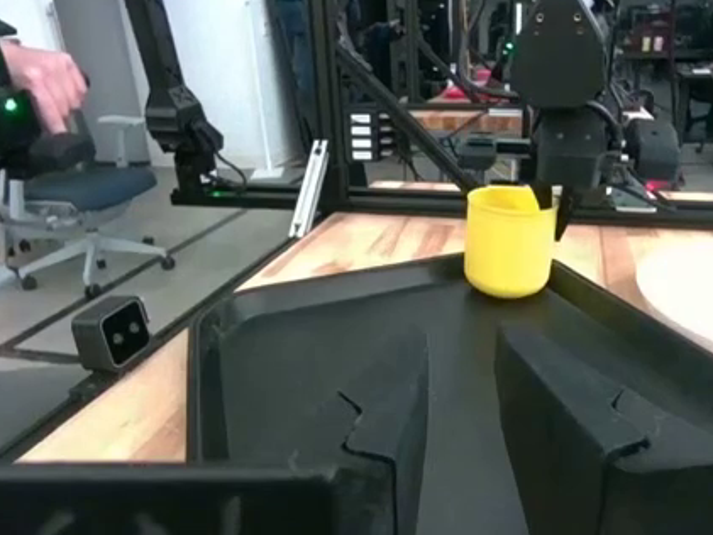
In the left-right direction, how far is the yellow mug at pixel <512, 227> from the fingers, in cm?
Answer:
right: 7.0
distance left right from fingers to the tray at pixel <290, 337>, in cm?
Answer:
left: 12.4
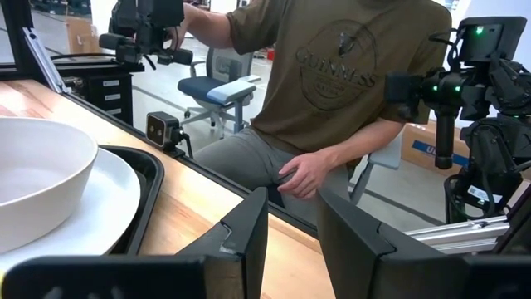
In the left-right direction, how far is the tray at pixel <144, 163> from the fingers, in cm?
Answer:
left: 17.7
